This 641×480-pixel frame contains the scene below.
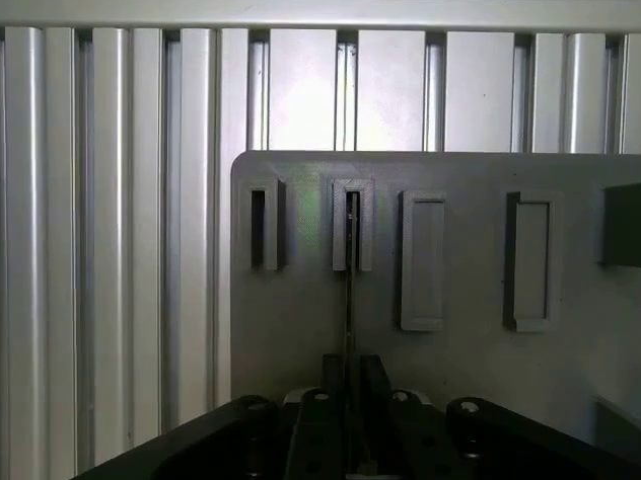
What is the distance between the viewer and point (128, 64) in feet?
0.595

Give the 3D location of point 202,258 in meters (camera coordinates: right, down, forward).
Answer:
(-0.054, 0.009, 0.182)

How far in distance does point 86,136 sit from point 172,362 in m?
0.112

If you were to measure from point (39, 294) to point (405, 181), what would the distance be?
0.174m

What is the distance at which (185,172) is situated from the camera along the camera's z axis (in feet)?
0.594

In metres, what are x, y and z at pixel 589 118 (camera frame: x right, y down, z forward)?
(0.121, -0.054, 0.178)

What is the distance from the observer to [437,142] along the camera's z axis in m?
0.180

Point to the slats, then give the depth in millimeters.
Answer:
(302, 88), 180 millimeters

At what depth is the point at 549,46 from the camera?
17.8cm

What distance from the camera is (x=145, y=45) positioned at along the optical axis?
0.590 ft

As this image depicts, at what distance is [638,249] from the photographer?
0.151 meters

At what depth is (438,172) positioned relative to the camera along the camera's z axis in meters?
0.172

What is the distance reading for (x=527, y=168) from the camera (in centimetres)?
17.2

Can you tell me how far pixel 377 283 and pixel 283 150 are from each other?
0.071 meters

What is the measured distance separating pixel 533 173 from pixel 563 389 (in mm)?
96
